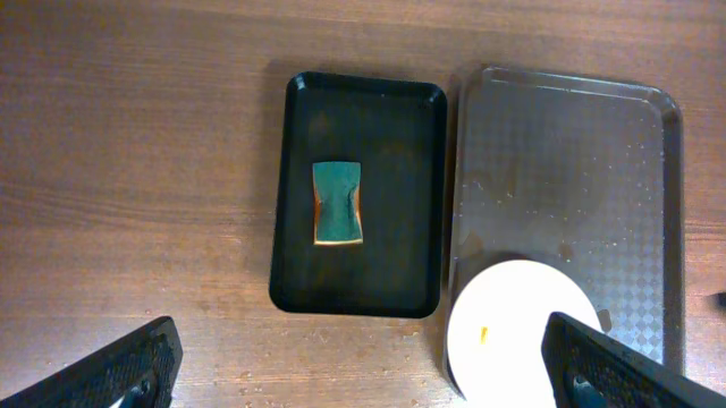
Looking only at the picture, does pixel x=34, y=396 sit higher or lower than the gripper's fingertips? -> Pixel x=34, y=396 is lower in the picture.
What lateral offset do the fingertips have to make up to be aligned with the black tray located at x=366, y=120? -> 0.2 cm right.
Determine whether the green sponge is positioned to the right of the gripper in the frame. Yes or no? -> No.
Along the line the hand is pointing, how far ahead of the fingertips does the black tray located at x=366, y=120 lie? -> 39.1 cm along the approach axis.
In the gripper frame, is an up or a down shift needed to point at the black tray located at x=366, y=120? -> Move down.
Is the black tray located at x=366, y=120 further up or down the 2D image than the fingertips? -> In the 2D image, the black tray located at x=366, y=120 appears further up.
